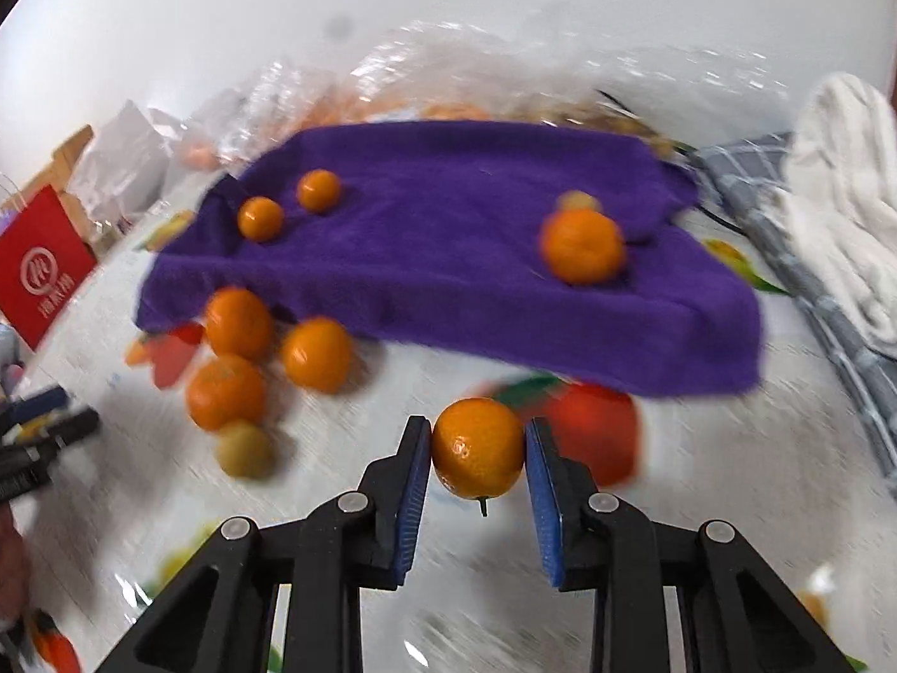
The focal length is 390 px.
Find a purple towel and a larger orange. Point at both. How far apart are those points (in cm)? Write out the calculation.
Purple towel: at (458, 253), depth ≈ 23.2 cm
Larger orange: at (583, 245), depth ≈ 18.8 cm
Gap across the image ≈ 6.4 cm
Depth gap = 23.2 - 18.8 = 4.4 cm
Distance = √(gap across the image² + depth gap²) = √(6.4² + 4.4²) = 7.8 cm
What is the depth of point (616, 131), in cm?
31.4
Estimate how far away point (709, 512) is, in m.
0.13
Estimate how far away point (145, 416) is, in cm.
16.4
